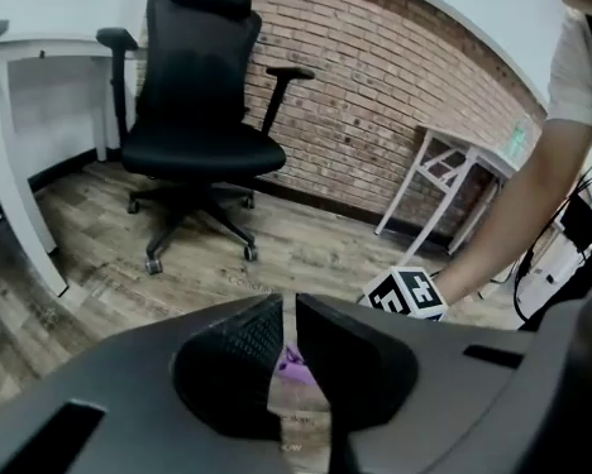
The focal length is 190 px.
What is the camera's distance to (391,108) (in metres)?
0.862

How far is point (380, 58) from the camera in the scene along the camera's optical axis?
700 mm

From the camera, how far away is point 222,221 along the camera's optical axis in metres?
0.770

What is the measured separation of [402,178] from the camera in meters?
1.115

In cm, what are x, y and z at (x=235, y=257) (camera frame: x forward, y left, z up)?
(78.6, 24.9, -8.8)

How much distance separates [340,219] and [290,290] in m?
0.682

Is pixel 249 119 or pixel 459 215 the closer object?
pixel 249 119

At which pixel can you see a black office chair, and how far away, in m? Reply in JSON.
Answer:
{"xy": [192, 100], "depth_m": 0.601}

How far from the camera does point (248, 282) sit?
0.721 metres

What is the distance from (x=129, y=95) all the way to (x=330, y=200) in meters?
1.561

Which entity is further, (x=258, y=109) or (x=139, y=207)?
(x=258, y=109)

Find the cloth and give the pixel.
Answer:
[290,363]

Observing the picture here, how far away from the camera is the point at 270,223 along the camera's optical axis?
3.359ft

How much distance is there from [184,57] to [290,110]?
1.980 ft

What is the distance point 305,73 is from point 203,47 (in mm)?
480

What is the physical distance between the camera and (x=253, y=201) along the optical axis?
1.046 metres

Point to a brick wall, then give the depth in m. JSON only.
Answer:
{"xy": [388, 100], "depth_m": 0.837}

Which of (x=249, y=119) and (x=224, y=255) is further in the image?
(x=249, y=119)

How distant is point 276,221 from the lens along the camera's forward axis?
1049mm

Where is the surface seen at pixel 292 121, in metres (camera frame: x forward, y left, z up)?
(0.954, 0.014, 0.645)
